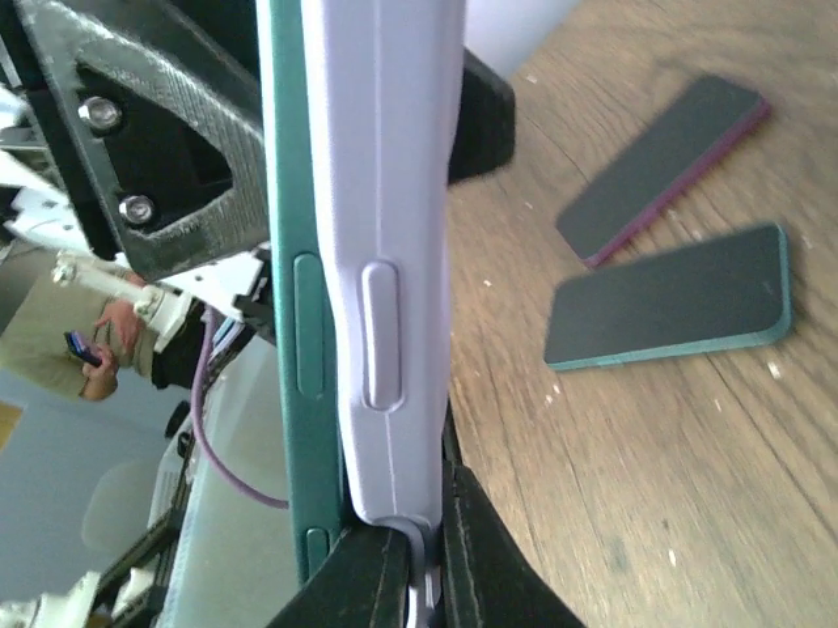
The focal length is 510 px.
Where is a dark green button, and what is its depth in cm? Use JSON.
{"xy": [309, 284], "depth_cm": 5.9}
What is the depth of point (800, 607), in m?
0.20
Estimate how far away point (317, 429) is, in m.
0.07
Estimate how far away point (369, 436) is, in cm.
6.1
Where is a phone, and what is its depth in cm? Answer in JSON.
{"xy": [690, 136], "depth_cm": 33.6}
